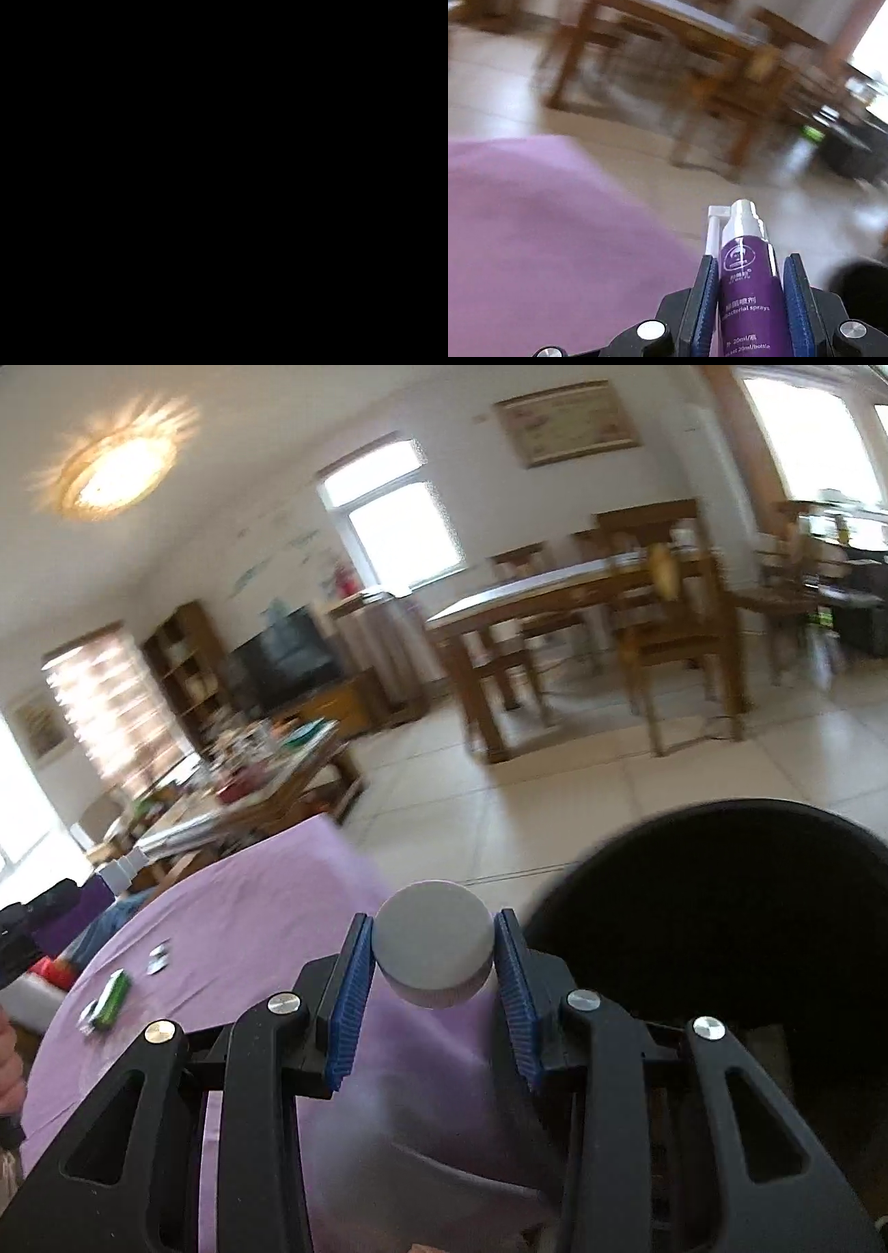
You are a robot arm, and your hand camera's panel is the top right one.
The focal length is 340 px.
distance from camera to the purple spray bottle near x=753, y=324? [m] Roughly is fine. Reply in plain English. The estimated depth of the purple spray bottle near x=753, y=324 from the camera is 0.1 meters.
If you measured from the camera, how much farther would pixel x=640, y=45 be than the purple tablecloth near x=500, y=258? [m] Roughly is fine. Reply in plain English. Along the viewing axis, pixel x=640, y=45 lies beyond the purple tablecloth near x=500, y=258 by 2.7 meters.
Quick check: how far is the purple tablecloth near x=500, y=258 from the purple spray bottle near x=753, y=324? [m] Roughly is fine. Reply in plain English. Measured in 3D, the distance from the purple tablecloth near x=500, y=258 to the purple spray bottle near x=753, y=324 is 0.2 meters.
